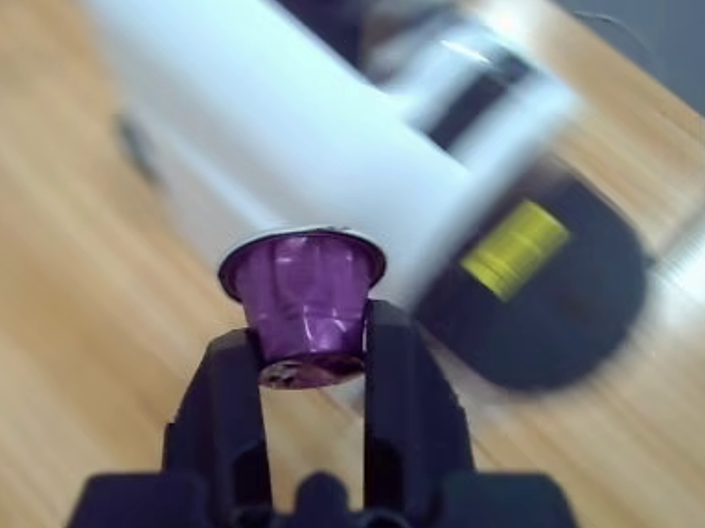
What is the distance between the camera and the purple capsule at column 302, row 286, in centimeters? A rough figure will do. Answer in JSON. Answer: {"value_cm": 11}
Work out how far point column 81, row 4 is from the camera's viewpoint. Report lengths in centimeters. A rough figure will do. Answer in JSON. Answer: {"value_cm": 49}
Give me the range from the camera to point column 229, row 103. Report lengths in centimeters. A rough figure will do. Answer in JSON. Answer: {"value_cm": 22}
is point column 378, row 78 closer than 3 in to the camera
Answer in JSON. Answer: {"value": false}
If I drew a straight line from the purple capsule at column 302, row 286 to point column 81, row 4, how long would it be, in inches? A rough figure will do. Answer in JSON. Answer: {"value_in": 19}
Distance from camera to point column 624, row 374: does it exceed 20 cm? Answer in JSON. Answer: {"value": true}
